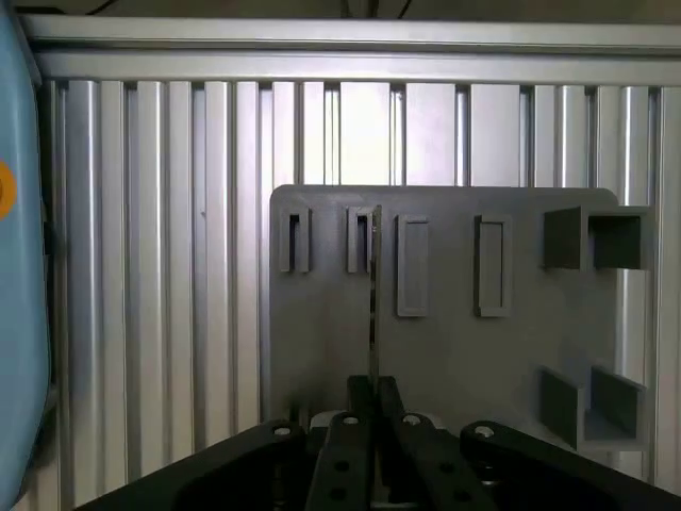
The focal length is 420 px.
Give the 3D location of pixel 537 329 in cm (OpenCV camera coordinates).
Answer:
(11.7, 4.1, 24.7)

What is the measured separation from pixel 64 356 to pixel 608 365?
327 mm

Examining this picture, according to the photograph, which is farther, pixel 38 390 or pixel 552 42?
pixel 552 42

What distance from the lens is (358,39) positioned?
0.25 meters

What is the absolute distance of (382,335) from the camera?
0.24 meters

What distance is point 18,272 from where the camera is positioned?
208 millimetres

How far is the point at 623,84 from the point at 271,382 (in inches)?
11.04

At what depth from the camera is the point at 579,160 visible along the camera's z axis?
0.26m

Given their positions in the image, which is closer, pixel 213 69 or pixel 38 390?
pixel 38 390

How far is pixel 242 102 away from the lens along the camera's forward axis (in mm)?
250

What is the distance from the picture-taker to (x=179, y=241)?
9.83 inches

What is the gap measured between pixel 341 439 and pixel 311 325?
147 millimetres

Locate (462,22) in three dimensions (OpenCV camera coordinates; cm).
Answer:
(7.4, -14.4, 25.1)

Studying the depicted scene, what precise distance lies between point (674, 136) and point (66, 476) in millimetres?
427

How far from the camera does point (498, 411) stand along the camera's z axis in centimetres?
24.7

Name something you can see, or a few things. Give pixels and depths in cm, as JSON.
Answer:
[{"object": "slotted block", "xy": [362, 241], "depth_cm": 24.0}]

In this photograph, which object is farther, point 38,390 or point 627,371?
point 627,371

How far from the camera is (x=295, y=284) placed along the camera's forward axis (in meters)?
0.24
